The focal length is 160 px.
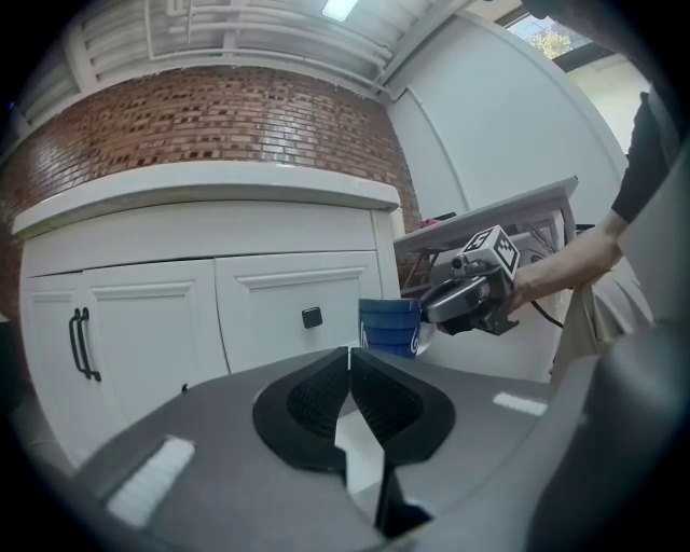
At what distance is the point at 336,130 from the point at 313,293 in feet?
4.04

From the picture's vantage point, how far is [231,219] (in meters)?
0.22

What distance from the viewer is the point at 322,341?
265mm

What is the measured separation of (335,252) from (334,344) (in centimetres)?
16.4

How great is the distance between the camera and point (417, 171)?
3.703 ft

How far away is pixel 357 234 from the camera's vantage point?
317 millimetres

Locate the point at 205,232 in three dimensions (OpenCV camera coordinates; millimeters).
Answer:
(-214, -64, 198)

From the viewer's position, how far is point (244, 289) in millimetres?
216

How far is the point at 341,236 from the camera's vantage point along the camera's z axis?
0.986 ft

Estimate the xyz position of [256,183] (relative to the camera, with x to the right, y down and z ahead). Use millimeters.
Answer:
(-133, -134, 205)

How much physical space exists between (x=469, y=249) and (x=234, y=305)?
37.8 cm

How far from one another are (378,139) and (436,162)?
498 millimetres

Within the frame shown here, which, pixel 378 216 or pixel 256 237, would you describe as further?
pixel 378 216

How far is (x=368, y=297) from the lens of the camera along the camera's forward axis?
0.31 m

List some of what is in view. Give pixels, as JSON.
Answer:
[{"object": "mug", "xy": [391, 326]}]

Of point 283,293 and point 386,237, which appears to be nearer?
point 283,293

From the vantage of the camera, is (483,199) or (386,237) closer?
(386,237)

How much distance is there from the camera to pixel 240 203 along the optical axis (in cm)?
22.6
